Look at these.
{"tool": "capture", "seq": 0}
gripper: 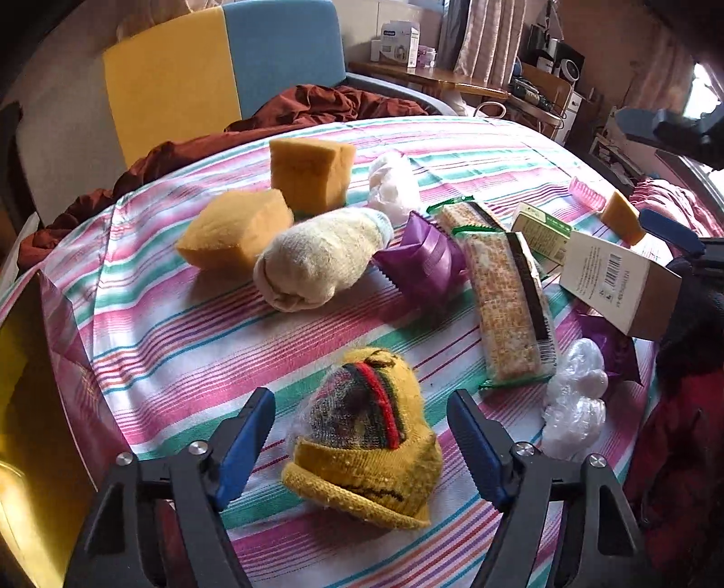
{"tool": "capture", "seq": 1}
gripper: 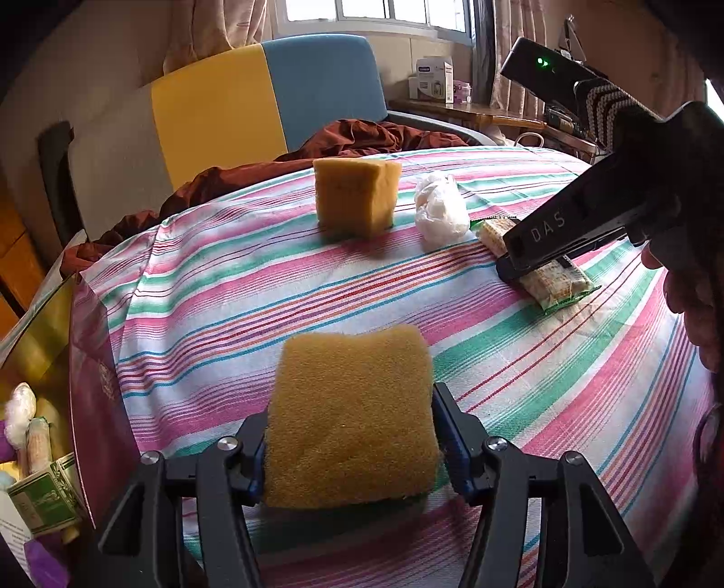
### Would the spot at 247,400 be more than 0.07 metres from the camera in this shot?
Yes

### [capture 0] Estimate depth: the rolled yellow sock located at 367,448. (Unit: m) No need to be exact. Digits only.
0.08

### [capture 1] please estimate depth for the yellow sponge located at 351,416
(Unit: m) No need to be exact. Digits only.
0.08

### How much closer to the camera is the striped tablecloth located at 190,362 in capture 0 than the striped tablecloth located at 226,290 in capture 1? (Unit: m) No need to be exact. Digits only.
0.04

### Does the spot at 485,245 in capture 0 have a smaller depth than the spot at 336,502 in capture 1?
No

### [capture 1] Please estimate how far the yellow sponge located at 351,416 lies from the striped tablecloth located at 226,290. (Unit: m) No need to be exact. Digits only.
0.14

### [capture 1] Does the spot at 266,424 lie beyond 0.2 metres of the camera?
No

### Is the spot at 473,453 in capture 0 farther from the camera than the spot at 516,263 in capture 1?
No

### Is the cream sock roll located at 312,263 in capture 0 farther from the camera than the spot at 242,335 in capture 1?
No

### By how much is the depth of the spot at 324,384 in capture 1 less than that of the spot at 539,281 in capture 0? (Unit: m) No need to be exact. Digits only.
0.06

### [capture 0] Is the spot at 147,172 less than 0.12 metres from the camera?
No

